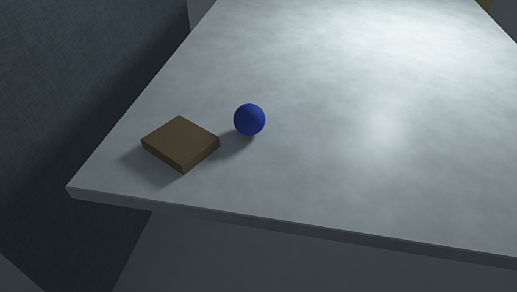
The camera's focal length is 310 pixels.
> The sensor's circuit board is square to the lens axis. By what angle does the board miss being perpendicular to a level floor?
roughly 43 degrees
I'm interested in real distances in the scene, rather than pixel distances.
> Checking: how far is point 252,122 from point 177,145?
roughly 12.9 centimetres
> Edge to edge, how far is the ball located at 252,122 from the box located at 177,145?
roughly 3.5 centimetres
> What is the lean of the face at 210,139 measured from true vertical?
roughly 89 degrees
